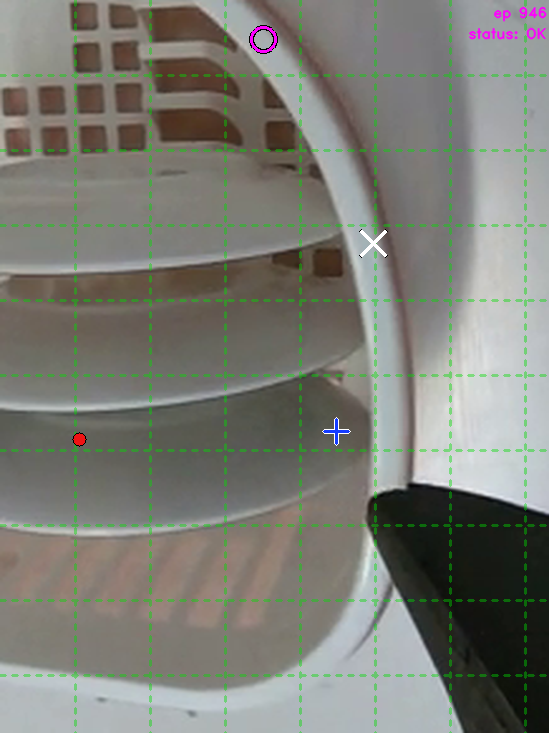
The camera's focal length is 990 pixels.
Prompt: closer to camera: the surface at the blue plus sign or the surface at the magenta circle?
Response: the surface at the magenta circle

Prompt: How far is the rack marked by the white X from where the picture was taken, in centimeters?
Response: Depth: 33.7 cm.

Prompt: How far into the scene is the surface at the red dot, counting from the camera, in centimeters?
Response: Somewhere near 37.9 cm.

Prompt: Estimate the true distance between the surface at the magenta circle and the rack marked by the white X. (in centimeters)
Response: 7.9 cm or so.

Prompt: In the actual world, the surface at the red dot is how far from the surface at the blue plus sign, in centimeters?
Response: roughly 9.6 cm

